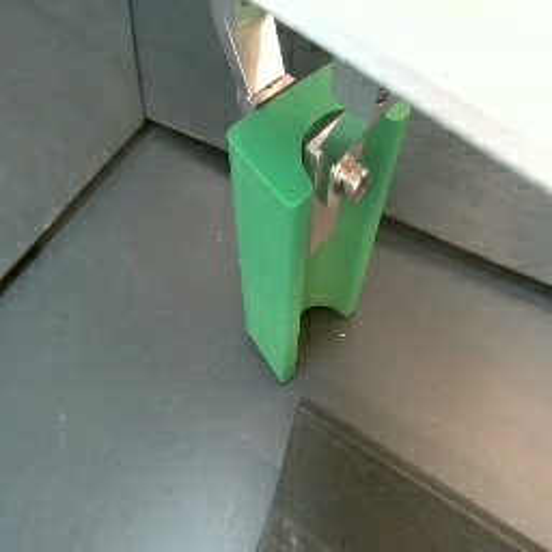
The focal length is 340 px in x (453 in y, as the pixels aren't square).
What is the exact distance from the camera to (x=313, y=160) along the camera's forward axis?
119mm

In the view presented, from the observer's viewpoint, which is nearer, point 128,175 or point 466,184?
point 466,184

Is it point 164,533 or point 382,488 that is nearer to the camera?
point 382,488

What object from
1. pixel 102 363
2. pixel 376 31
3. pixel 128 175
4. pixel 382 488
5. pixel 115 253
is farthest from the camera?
pixel 128 175

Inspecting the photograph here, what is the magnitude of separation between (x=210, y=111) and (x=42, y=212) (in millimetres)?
133

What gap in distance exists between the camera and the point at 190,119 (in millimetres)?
273

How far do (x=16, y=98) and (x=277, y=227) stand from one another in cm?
22.4

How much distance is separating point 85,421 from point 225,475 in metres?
0.080

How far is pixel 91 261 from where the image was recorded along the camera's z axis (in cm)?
23.1

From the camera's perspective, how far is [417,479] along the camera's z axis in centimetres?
12.4

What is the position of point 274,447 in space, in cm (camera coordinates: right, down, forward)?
(0.3, 6.3, 16.8)

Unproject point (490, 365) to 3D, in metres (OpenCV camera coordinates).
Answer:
(0.119, 0.035, 0.181)

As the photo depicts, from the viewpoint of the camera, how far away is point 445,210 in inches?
8.11

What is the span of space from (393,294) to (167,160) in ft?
0.628

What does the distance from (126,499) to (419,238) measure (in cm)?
20.5

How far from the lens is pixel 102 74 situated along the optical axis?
267mm

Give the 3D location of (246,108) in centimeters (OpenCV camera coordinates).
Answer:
(-0.9, -5.1, 13.5)

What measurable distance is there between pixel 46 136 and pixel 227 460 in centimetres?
21.3

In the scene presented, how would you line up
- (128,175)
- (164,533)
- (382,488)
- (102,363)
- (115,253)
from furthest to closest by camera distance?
(128,175), (115,253), (102,363), (164,533), (382,488)

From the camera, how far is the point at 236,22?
0.120 metres

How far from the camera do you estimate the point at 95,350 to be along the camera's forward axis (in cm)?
19.9

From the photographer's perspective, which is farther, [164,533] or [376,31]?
[164,533]

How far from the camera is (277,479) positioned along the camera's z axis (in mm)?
161
